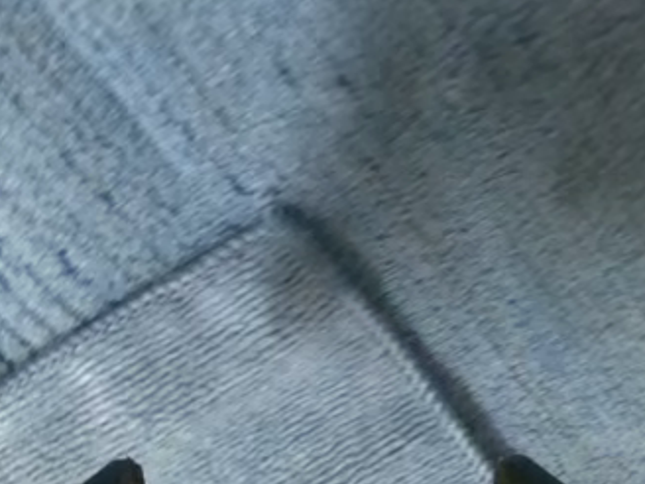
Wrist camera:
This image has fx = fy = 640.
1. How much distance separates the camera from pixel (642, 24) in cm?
12.7 centimeters.
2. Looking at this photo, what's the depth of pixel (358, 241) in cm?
13.8 centimeters.
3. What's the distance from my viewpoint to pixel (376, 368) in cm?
15.0 centimeters.
